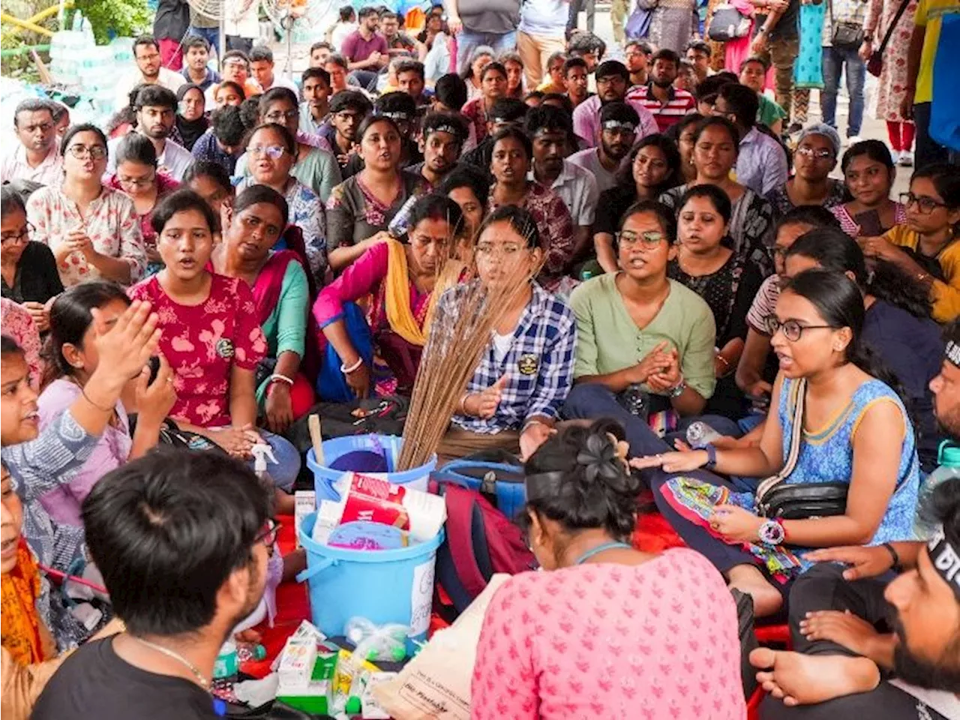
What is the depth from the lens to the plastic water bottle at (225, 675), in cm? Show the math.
Opposite edges: (230, 640), (225, 700)
Actual size across the line of sight ≈ 12.1 cm
Size in the image = √((230 - 225)² + (700 - 640)²) = 60 px
Focal length ≈ 1150 px
Depth = focal length × actual size / size in the image = 1150 × 12.1 / 60 = 231.9 cm
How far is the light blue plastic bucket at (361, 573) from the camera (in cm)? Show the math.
Opposite edges: (299, 577), (434, 577)
Actual size across the line of sight ≈ 28.8 cm
Size in the image = 434 - 299 = 135 px
Depth = focal length × actual size / size in the image = 1150 × 28.8 / 135 = 245.3 cm
